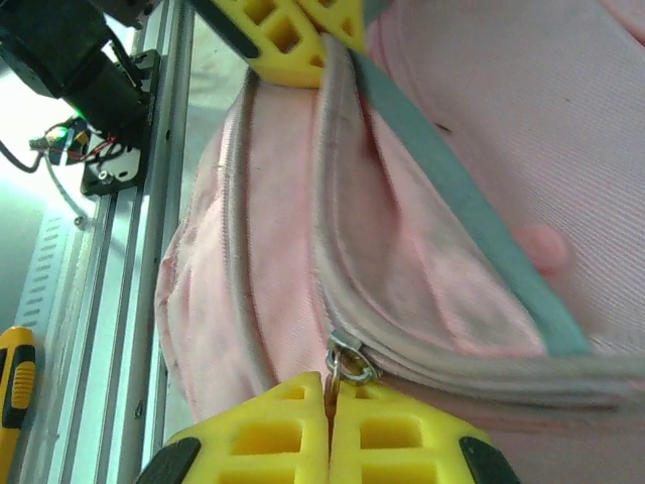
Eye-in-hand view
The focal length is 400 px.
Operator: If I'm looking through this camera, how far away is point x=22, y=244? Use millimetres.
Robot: Its depth is about 395 mm.
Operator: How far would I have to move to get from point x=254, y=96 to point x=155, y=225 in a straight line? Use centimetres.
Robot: The distance is about 23.8 cm.
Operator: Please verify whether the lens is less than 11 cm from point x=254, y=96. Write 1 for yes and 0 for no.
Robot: 0
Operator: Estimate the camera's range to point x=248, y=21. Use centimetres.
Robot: Looks like 13.4 cm.
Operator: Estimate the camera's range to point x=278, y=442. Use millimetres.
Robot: 72 mm from the camera.
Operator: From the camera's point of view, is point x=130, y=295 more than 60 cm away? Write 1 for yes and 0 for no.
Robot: 0
